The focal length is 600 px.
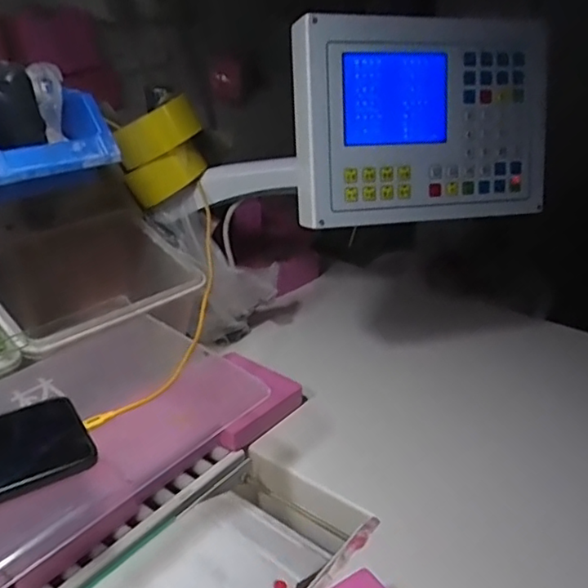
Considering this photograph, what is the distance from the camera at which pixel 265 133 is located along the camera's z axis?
1100 millimetres

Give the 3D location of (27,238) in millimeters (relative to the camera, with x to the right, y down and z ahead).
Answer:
(-301, -63, 682)

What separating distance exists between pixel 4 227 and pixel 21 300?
0.287ft

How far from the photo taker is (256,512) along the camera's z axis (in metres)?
0.516

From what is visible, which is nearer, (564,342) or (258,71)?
(564,342)

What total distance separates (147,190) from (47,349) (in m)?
0.230

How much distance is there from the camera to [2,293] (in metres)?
0.676

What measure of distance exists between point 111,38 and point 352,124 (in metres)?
0.602

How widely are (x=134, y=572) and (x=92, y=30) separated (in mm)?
811

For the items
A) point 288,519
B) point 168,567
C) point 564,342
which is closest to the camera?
point 168,567

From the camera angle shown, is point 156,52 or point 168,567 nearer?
point 168,567

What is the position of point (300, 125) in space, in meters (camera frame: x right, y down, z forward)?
(0.006, -0.153, 0.547)

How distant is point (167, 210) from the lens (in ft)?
2.276

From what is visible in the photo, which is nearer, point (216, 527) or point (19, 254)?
point (216, 527)

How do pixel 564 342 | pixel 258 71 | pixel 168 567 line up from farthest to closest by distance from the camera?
1. pixel 258 71
2. pixel 564 342
3. pixel 168 567

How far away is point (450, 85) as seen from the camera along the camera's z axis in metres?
0.551

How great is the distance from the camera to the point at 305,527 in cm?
54.9

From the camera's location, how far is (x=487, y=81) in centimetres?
55.4

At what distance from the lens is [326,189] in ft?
1.767

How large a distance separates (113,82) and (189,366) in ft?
2.048

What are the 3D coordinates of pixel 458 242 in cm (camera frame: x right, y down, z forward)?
(28.6, -8.9, 104.8)

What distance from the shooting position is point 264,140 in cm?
110.6

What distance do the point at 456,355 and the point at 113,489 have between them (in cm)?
51.0
